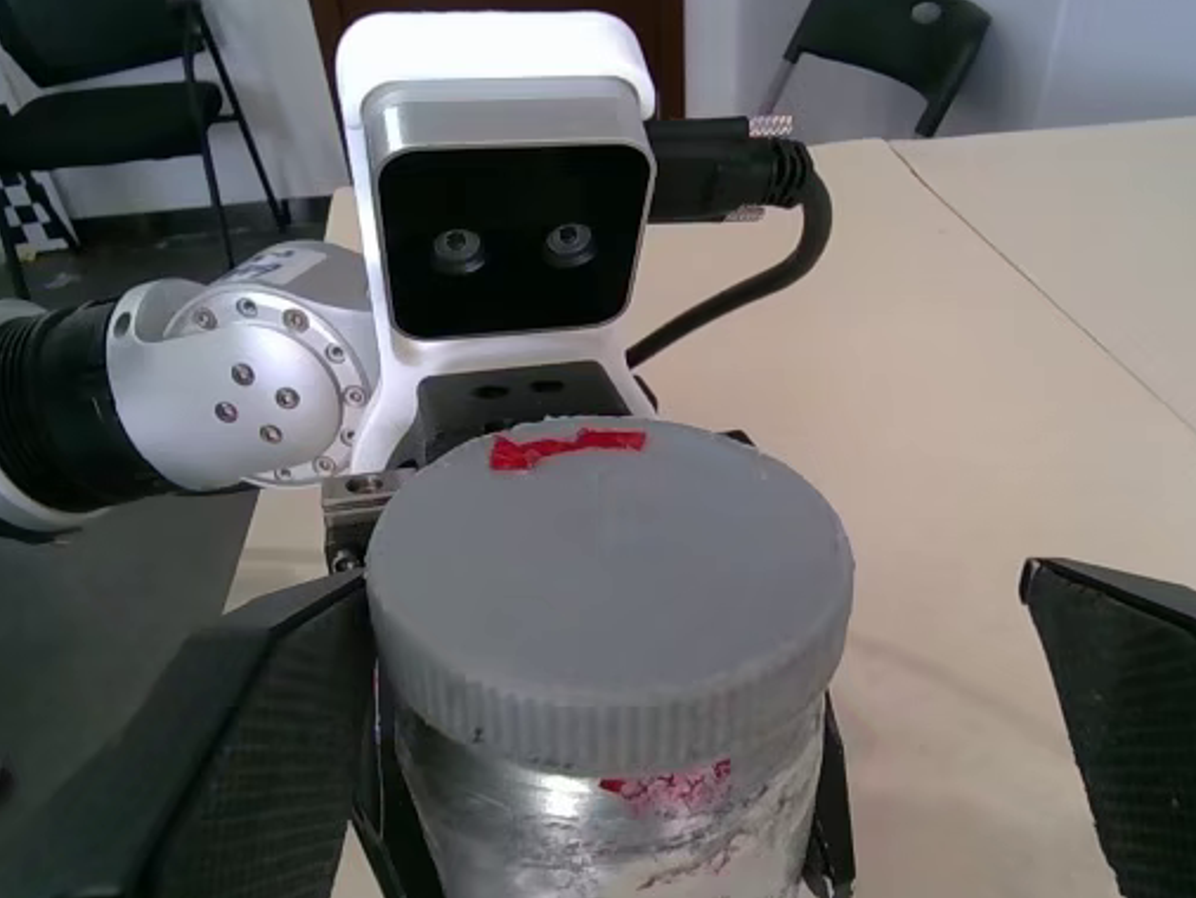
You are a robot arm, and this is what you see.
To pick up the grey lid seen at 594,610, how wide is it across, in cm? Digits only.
4.5
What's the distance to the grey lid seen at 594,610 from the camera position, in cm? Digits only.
8.5
